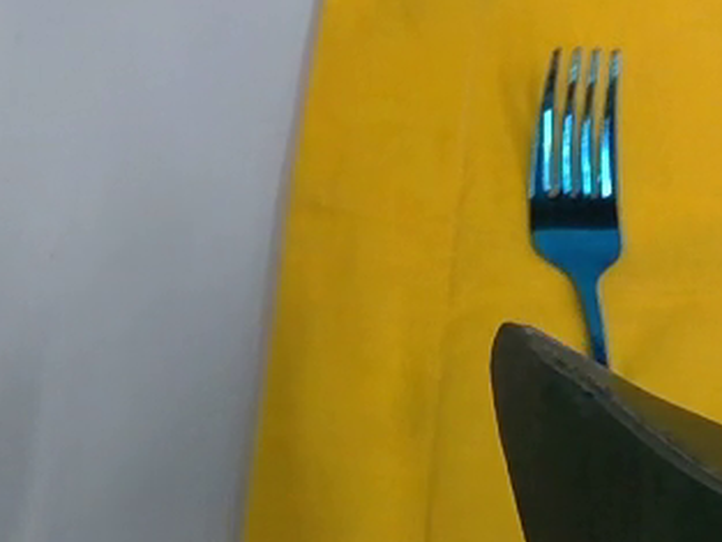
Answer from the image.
What's the z-distance of the fork from the camera? Answer: 0.250 metres
So how far away from us is pixel x=448, y=508 in this picture? Answer: 0.216 metres
What's the length of the vector from pixel x=563, y=35 to pixel x=190, y=19? Answer: 0.108 metres
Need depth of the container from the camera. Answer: container not found
